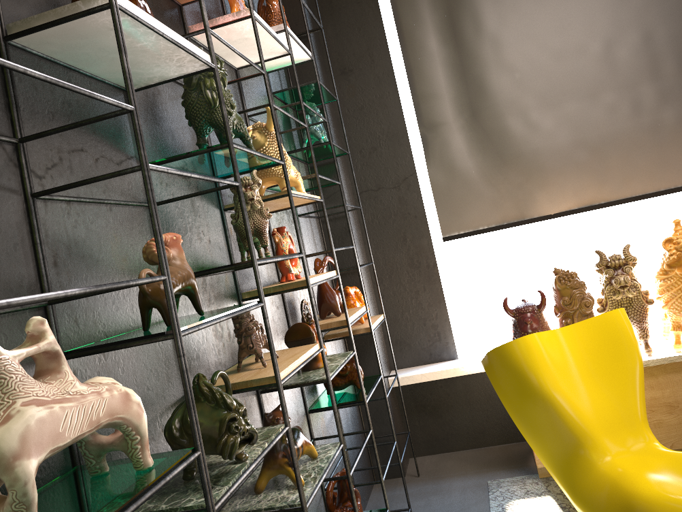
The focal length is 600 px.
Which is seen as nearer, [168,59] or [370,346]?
[168,59]

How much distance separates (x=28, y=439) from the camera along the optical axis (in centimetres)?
84

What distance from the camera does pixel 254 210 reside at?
6.15ft

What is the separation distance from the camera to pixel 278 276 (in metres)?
2.68

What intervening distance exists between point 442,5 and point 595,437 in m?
2.73

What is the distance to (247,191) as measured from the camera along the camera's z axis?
1.84 m

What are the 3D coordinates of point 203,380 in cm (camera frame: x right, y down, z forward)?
(-30, 27, 134)

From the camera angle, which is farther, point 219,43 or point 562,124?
point 562,124

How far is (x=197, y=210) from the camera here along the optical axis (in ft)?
6.56

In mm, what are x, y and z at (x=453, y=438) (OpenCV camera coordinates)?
(707, 1146, 3878)

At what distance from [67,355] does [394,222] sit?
2.84 m

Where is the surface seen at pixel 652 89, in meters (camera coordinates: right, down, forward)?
(1.87, -1.00, 3.54)

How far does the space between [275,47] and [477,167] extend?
5.66 ft

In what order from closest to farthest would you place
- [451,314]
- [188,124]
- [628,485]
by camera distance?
[188,124], [628,485], [451,314]

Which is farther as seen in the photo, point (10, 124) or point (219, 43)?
point (219, 43)

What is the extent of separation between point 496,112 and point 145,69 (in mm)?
2646

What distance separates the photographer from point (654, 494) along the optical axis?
1.94 meters

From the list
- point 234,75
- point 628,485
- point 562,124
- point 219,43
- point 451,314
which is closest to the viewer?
point 628,485

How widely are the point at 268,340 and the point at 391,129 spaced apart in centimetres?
251

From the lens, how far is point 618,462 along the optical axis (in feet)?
7.47

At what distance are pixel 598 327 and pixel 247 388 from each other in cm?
158

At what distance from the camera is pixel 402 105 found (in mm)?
3957

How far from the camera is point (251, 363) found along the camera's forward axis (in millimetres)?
1984
